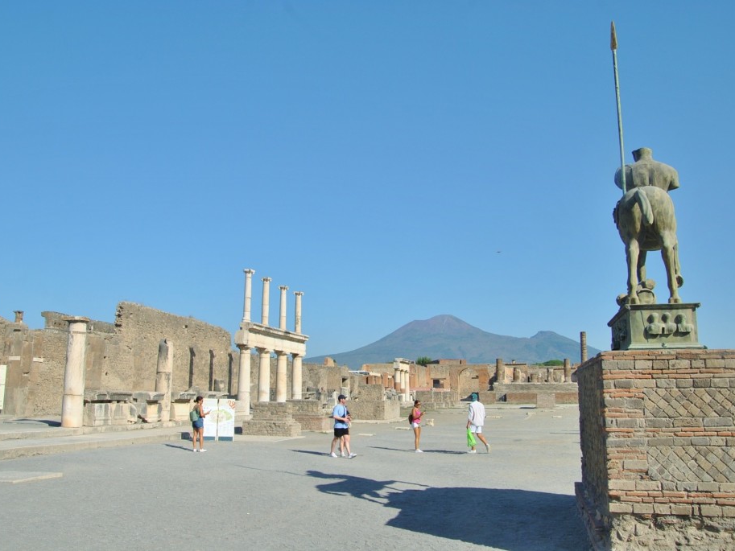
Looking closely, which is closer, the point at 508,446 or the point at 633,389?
the point at 633,389

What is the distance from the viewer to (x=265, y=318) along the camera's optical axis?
29.8 metres

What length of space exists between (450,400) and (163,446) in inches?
1281

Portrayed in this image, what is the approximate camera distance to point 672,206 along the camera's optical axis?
21.6 feet

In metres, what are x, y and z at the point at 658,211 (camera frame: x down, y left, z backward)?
(-0.61, -2.74, -6.48)

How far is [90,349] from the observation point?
94.4 feet

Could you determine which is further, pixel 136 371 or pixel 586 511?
pixel 136 371

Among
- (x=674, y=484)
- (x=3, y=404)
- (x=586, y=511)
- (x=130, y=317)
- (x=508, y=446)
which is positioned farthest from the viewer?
(x=130, y=317)

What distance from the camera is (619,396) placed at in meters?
5.77

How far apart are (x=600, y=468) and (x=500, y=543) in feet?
3.92

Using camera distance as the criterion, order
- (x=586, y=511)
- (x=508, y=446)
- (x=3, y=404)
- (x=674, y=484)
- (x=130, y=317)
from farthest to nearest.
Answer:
(x=130, y=317) > (x=3, y=404) > (x=508, y=446) > (x=586, y=511) > (x=674, y=484)

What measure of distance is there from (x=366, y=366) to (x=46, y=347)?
51.0 metres

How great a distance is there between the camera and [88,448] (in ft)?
48.4

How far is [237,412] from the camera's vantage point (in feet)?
89.1

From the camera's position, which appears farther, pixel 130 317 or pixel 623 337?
pixel 130 317

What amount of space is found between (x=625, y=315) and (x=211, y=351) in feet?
115

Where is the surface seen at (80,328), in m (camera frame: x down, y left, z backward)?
(1.49, 8.05, -18.85)

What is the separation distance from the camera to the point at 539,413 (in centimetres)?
3640

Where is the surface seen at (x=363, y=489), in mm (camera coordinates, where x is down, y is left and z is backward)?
(3080, 60, -9783)

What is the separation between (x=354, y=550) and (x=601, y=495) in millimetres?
2278

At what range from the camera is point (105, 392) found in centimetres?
1922

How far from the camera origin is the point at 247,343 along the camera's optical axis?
1105 inches

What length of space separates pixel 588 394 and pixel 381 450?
942 centimetres
